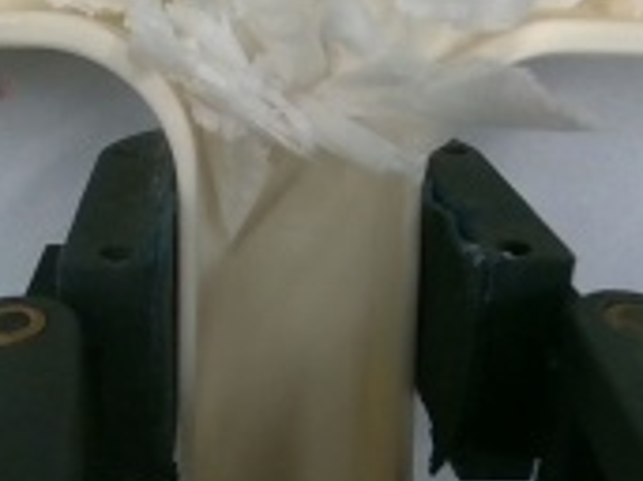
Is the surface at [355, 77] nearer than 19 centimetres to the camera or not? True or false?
true
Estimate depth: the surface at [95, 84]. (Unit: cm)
I'd estimate 9.9 centimetres.
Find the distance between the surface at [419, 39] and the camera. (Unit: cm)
The depth is 8.5 centimetres.
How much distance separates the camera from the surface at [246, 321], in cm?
Estimated at 9.0 centimetres.
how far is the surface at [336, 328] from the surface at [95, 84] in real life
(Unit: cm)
Best guess: 4.2 centimetres.
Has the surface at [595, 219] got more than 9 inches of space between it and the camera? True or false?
false
